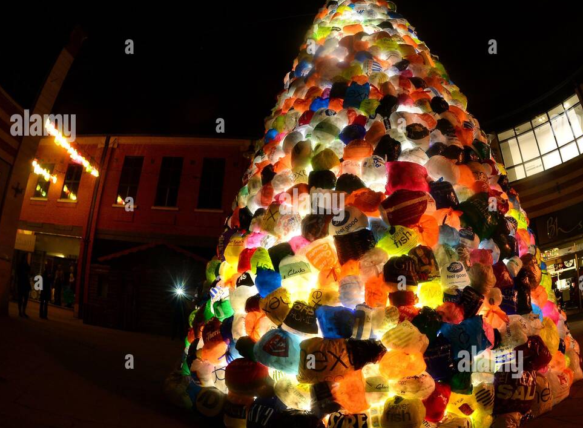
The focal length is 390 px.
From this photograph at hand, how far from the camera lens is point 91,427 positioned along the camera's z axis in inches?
102

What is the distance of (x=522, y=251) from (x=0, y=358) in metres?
5.25

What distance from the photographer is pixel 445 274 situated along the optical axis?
255cm

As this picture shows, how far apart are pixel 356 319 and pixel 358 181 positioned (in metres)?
1.02

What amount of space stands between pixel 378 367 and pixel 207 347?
1281 millimetres

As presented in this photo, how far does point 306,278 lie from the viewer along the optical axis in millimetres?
2624

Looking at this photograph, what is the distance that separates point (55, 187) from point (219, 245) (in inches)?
531

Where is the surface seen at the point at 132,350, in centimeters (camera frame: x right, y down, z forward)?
(-261, 226, 643)

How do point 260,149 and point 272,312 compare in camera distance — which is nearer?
point 272,312

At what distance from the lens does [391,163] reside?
9.48 ft

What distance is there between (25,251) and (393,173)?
1620 centimetres

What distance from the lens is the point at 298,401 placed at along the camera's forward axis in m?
2.41

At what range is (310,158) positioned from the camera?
3.11 meters

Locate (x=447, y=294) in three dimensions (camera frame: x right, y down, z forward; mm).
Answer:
(1046, 540, 2511)

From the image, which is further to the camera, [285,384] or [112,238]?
[112,238]

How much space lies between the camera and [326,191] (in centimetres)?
284

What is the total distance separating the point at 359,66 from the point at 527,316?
252 centimetres

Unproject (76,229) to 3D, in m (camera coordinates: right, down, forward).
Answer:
(-7.52, 0.57, 13.99)

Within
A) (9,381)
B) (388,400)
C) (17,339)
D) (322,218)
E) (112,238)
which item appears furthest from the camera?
(112,238)

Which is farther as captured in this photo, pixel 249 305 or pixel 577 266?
pixel 577 266

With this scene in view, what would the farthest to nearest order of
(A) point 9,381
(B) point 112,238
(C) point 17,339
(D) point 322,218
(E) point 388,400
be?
1. (B) point 112,238
2. (C) point 17,339
3. (A) point 9,381
4. (D) point 322,218
5. (E) point 388,400

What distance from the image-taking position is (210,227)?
13.1 m

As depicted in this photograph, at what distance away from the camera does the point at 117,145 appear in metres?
14.5
